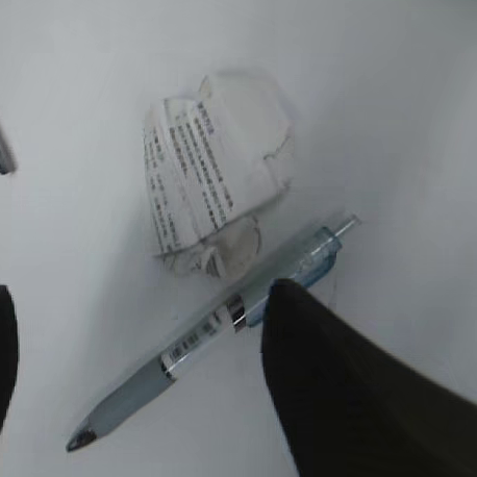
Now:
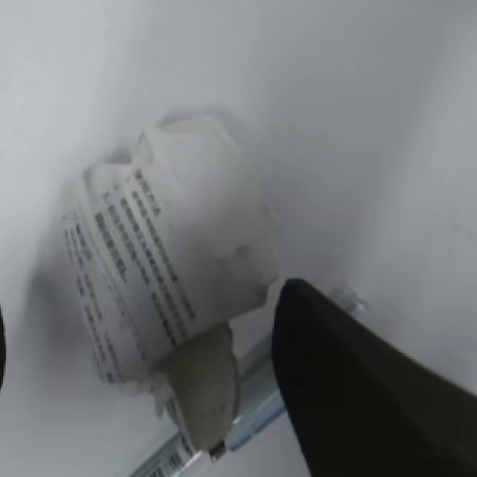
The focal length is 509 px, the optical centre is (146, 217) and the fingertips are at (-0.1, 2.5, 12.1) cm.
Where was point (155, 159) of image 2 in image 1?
[213, 94]
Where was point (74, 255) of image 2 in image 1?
[150, 161]
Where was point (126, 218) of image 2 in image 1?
[189, 136]
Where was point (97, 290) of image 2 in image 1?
[165, 183]
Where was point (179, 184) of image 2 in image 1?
[229, 112]
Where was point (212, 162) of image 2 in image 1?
[252, 101]
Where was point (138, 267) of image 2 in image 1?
[195, 171]
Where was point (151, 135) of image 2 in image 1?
[211, 78]
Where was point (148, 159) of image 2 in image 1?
[208, 94]
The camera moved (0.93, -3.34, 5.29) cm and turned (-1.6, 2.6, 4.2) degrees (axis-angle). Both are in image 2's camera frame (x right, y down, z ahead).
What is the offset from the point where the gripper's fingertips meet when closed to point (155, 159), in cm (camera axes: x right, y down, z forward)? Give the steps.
Match in image 1: (213, 94)
Lens distortion: small
With the camera's turn undone = (213, 94) rotated by (1.6, -2.6, -4.2) degrees = (180, 76)
Shift in y = 76 - 159 = -83 px
Pixels from centre = 76 - 217 = -141 px
Depth = (focal length * move down - pixels from centre * move ahead) / shift = (509 * (-3.34) - (-141) * 5.29) / (-83) = (-1700.06 - (-745.89)) / (-83) = -954.17 / (-83) = 11.5 cm
Right of the camera = (x - centre x) * depth / focal length = (155 - 146) * 11.5 / 509 = 0.2 cm
Down from the camera = (y - centre y) * depth / focal length = (159 - 217) * 11.5 / 509 = -1.3 cm
From the fingertips = (right, down, depth) - fingertips = (0.2, -1.3, 11.5) - (-0.1, 2.5, 12.1) = (0.3, -3.8, -0.6) cm
Is that point where the fingertips would close? no
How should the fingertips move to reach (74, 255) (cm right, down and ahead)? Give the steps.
Match in image 1: (150, 161)
Lens distortion: small
With the camera's turn undone = (150, 161) rotated by (1.6, -2.6, -4.2) degrees = (122, 147)
Shift in y = 147 - 255 = -108 px
Pixels from centre = 147 - 217 = -70 px
Depth = (focal length * move down - pixels from centre * move ahead) / shift = (509 * (-3.34) - (-70) * 5.29) / (-108) = (-1700.06 - (-370.3)) / (-108) = -1329.76 / (-108) = 12.3 cm
Right of the camera = (x - centre x) * depth / focal length = (74 - 146) * 12.3 / 509 = -1.7 cm
Down from the camera = (y - centre y) * depth / focal length = (255 - 217) * 12.3 / 509 = 0.9 cm
From the fingertips = (right, down, depth) - fingertips = (-1.7, 0.9, 12.3) - (-0.1, 2.5, 12.1) = (-1.6, -1.6, 0.2) cm
Is that point where the fingertips would close? maybe
